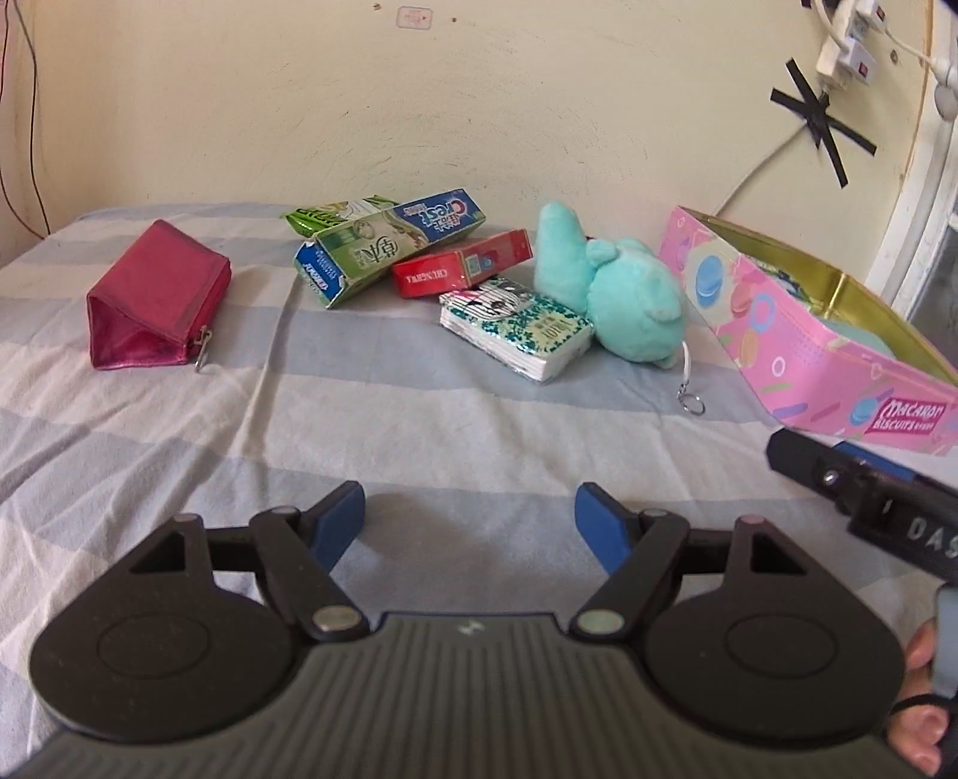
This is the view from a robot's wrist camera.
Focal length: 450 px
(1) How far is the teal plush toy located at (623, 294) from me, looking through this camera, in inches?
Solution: 8.9 in
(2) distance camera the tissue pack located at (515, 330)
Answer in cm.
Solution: 23.2 cm
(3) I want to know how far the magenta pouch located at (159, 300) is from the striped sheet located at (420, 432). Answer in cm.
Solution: 16.0 cm
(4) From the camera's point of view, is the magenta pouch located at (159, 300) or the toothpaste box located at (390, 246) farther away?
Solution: The toothpaste box
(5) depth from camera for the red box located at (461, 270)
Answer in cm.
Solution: 25.1 cm
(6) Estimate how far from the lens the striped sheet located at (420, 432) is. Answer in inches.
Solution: 7.7 in
